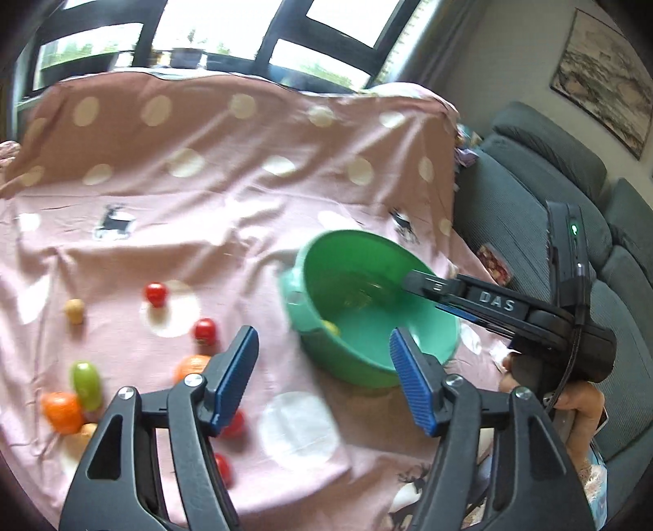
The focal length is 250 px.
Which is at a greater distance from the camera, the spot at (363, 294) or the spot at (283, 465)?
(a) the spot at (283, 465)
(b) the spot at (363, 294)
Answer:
(b) the spot at (363, 294)
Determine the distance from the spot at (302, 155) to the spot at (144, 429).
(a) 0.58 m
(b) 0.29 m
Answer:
(a) 0.58 m
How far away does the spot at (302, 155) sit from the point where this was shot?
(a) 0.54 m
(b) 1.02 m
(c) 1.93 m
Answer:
(a) 0.54 m
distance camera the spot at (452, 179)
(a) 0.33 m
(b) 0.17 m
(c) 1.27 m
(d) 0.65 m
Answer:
(d) 0.65 m
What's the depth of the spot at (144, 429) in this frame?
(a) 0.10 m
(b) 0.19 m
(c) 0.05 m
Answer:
(c) 0.05 m
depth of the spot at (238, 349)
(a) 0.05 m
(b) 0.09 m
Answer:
(b) 0.09 m
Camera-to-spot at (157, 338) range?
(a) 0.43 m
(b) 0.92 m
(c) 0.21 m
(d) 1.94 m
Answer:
(c) 0.21 m
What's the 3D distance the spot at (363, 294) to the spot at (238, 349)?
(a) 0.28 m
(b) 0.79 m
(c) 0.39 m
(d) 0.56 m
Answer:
(a) 0.28 m
